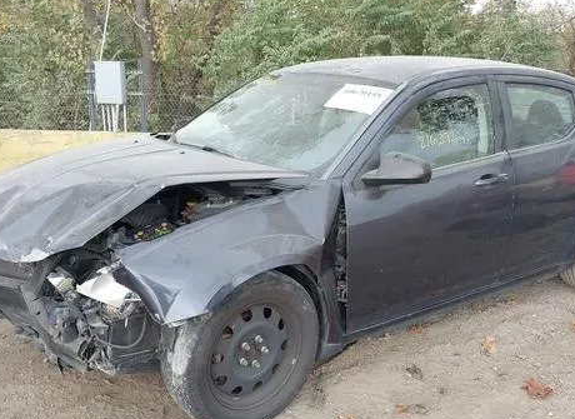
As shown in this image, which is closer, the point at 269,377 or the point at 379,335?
the point at 269,377

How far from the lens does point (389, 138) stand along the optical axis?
397cm

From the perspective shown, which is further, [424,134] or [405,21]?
[405,21]

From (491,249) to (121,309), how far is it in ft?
7.37

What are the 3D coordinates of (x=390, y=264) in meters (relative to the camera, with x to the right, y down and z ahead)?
(0.54, 0.29, 3.91)

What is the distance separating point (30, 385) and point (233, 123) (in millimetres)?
1891

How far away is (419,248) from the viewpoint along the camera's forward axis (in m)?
4.02

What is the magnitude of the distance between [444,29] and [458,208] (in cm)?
691

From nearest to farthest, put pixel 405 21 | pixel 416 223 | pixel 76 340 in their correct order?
pixel 76 340
pixel 416 223
pixel 405 21

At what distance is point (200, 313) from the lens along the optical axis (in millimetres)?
3145

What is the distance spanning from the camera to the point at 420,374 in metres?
4.19

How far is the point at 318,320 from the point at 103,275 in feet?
3.57

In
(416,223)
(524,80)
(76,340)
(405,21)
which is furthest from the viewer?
(405,21)

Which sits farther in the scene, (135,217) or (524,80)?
(524,80)

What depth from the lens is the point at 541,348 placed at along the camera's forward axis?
4.57 m

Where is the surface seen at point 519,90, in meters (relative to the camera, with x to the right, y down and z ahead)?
(1.44, -0.74, 4.67)

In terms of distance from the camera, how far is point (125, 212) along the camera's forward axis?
11.0 feet

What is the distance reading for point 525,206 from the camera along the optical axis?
14.9 feet

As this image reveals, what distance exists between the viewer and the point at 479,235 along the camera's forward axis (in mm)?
4312

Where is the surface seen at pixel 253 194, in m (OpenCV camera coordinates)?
(-0.17, -0.07, 3.73)

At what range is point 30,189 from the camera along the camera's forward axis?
3770 millimetres

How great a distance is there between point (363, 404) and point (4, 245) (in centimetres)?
191

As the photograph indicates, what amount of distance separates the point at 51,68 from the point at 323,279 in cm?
901
